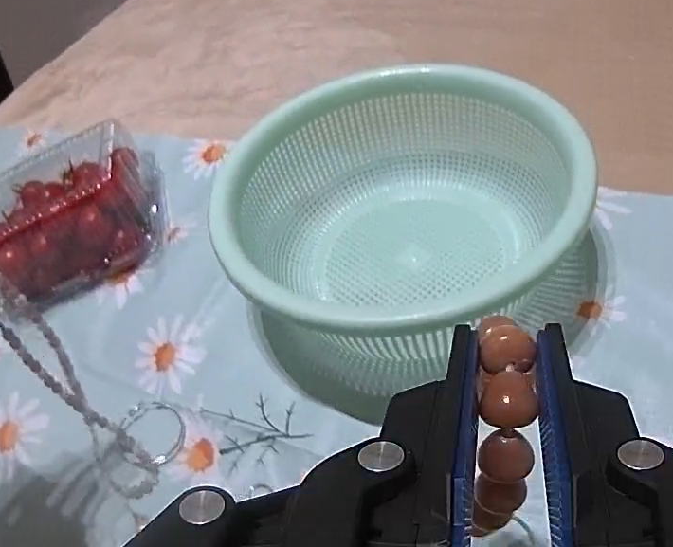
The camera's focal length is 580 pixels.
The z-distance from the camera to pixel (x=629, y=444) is 76mm.
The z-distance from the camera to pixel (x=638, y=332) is 282mm.
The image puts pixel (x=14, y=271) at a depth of 409mm.
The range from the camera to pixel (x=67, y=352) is 383mm.
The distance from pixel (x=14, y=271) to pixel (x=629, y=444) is 448mm.
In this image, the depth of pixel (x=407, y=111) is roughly 383mm.
